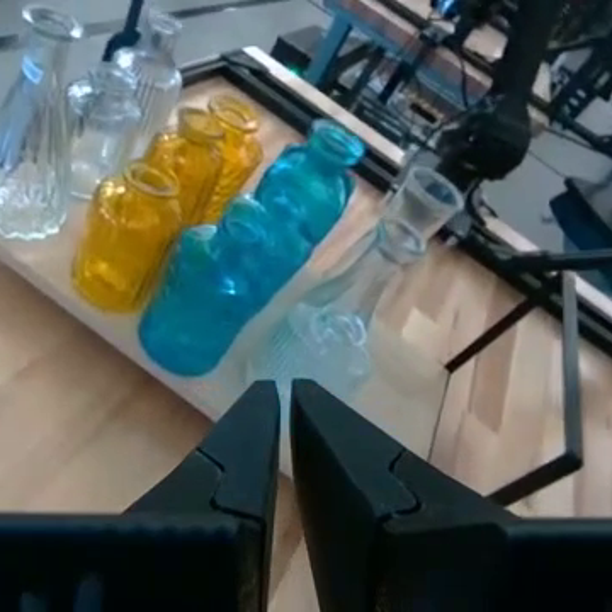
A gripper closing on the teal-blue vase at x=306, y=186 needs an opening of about 61 millimeters.
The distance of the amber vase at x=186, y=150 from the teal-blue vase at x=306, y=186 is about 96 millimeters.
